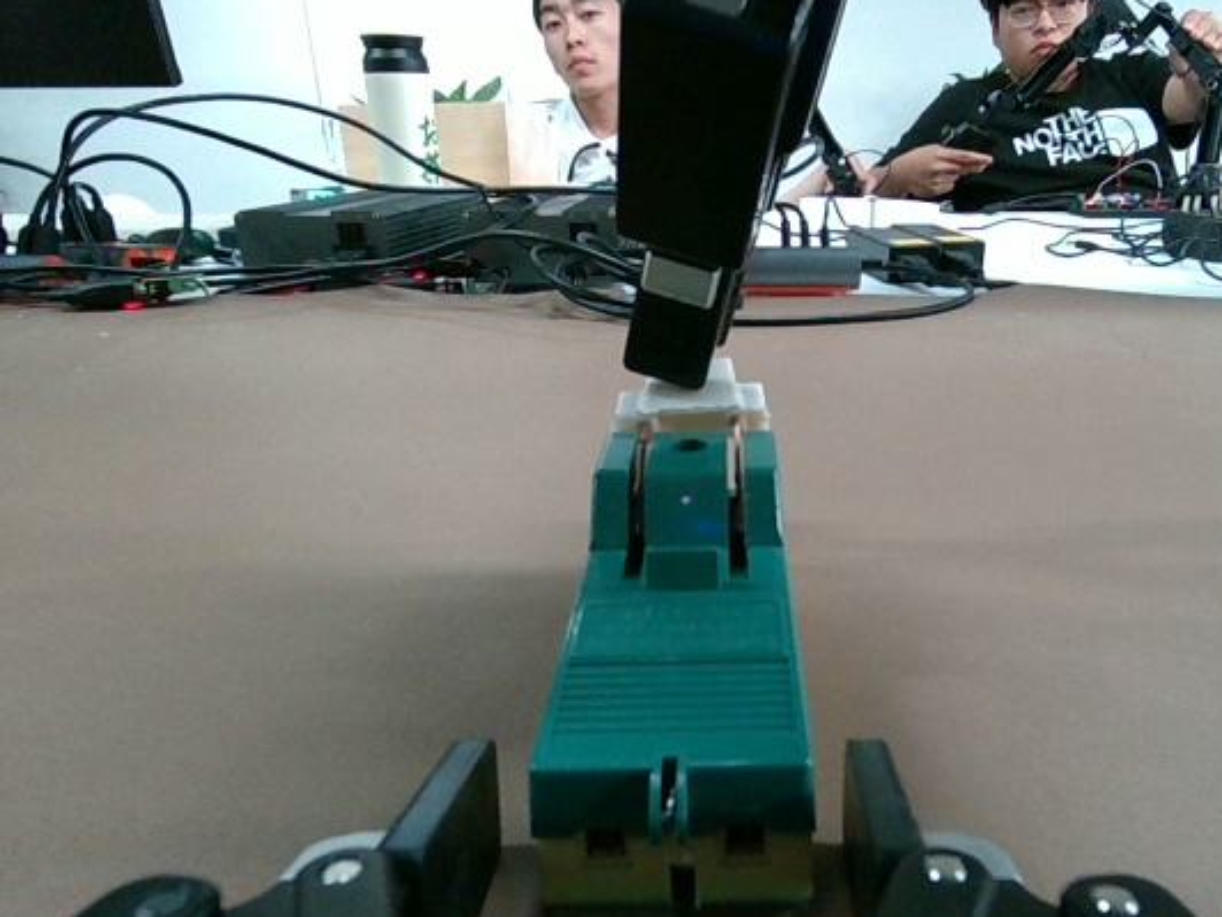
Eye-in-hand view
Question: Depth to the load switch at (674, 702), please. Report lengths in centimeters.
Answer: 14.5 centimeters

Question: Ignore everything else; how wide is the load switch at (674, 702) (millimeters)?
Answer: 42 millimeters

